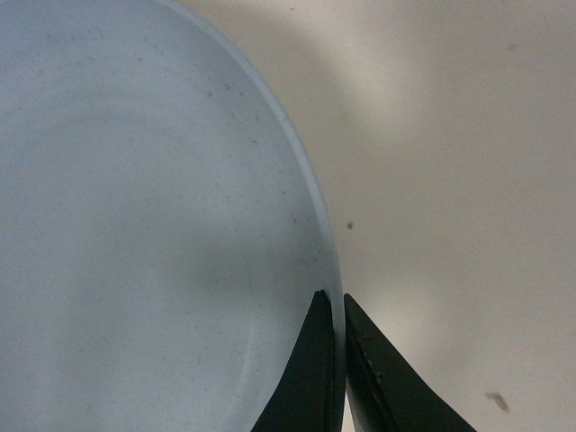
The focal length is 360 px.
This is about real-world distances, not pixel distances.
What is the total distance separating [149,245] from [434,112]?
0.403 ft

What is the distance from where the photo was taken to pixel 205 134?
12.5 cm

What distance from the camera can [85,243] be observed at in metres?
0.137

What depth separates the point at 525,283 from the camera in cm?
13.8

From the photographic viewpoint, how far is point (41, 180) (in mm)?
143

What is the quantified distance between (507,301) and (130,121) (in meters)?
0.159

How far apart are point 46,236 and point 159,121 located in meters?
0.067

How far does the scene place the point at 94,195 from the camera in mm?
136

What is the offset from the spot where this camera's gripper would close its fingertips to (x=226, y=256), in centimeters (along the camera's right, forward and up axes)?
(-2.9, 2.2, 1.0)

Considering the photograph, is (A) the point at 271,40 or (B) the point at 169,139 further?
(A) the point at 271,40

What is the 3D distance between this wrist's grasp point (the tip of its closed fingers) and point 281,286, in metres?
0.019

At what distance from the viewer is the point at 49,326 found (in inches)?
5.56

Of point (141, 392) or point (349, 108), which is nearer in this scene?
point (141, 392)

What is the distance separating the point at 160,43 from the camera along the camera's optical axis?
0.410 ft

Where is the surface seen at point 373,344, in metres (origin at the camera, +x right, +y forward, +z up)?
(0.018, 0.077, -0.027)

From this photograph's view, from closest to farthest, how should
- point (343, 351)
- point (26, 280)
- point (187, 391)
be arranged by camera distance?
point (343, 351)
point (187, 391)
point (26, 280)

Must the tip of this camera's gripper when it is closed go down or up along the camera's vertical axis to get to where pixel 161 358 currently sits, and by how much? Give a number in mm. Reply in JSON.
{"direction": "down", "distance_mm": 26}

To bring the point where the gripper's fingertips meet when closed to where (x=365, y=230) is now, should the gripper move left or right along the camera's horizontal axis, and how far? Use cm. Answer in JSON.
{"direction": "right", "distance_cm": 2.3}

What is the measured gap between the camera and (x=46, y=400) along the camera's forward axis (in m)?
0.141

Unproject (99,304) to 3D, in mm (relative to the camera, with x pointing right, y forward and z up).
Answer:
(-72, 135, -32)

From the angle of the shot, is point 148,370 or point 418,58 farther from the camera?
point 418,58

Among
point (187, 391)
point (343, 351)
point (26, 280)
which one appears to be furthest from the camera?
point (26, 280)

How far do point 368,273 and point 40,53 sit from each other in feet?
0.512

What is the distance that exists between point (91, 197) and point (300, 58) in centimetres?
10.2

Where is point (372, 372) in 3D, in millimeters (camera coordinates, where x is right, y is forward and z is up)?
(16, 70, -30)

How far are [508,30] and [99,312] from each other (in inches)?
7.74

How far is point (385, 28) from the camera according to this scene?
5.92 inches
